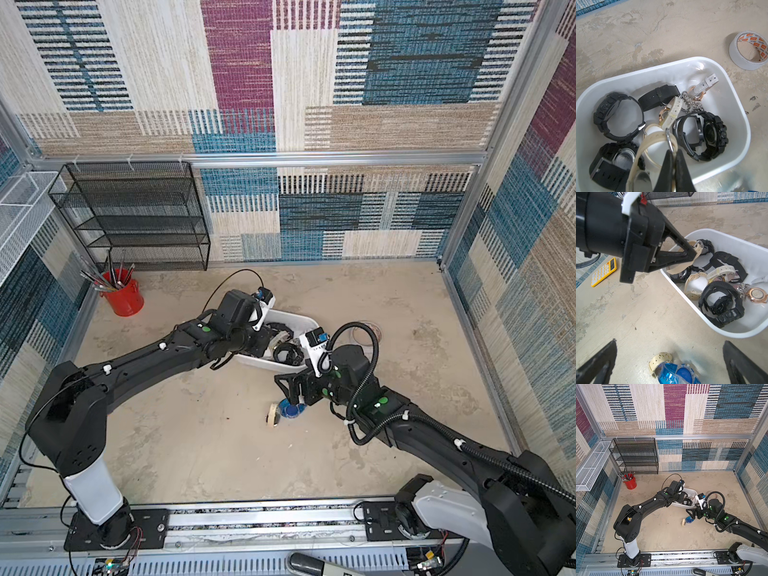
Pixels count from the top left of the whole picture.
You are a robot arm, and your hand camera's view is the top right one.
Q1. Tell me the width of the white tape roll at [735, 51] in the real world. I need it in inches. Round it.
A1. 4

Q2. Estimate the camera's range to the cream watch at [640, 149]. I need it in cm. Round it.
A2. 10

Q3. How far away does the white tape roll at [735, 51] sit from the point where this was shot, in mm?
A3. 247

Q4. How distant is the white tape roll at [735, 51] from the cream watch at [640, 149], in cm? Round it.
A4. 27

